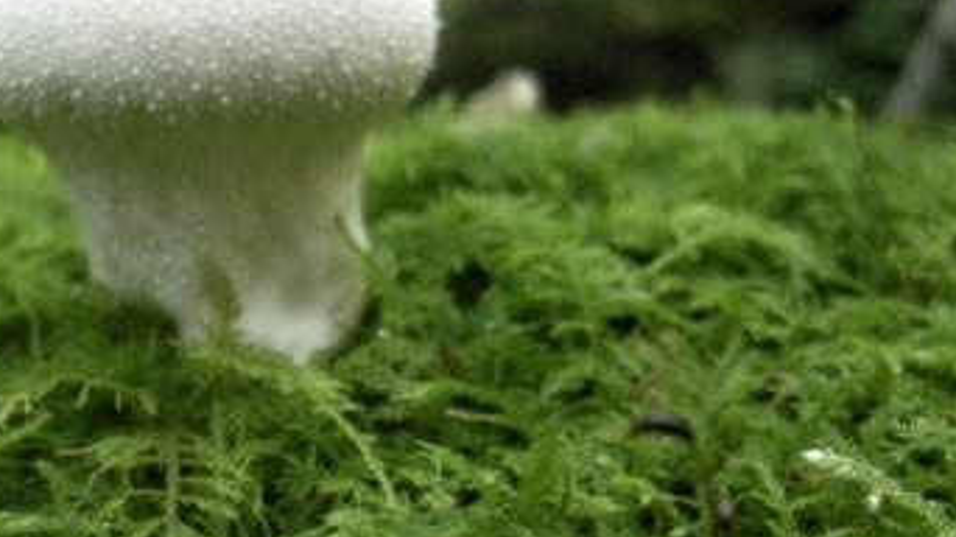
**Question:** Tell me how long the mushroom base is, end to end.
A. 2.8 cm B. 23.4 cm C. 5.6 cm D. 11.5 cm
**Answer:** A.

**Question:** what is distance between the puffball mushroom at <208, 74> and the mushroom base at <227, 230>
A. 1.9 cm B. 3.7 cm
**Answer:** A.

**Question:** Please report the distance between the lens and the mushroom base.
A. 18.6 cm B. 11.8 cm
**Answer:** A.

